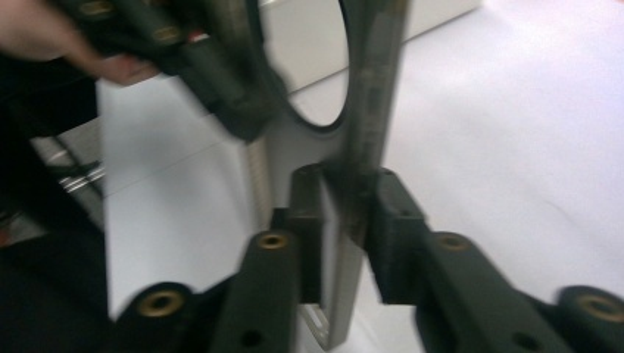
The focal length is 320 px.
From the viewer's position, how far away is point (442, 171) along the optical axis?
0.234 metres

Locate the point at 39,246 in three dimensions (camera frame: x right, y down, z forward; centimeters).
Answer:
(-27.9, 7.2, 32.6)

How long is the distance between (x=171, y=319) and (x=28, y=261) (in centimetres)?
35.9

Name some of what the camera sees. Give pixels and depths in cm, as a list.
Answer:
- plate (376, 96): 7.0 cm

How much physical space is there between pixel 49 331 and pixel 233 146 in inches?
8.16

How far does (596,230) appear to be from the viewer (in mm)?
191

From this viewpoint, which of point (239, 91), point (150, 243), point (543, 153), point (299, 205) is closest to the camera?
point (299, 205)

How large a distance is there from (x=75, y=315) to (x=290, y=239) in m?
0.290

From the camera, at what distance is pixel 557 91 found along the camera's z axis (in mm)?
251

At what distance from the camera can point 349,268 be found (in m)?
0.102

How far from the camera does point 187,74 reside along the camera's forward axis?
11.1cm

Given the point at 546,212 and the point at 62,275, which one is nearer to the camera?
the point at 546,212

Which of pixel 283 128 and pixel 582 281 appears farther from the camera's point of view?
pixel 582 281

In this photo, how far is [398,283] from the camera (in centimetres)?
7.9

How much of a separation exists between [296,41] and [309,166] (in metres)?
0.191

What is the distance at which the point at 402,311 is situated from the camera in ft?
0.619

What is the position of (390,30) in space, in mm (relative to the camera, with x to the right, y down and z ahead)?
(16, -29, 62)

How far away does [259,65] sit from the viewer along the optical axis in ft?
0.376
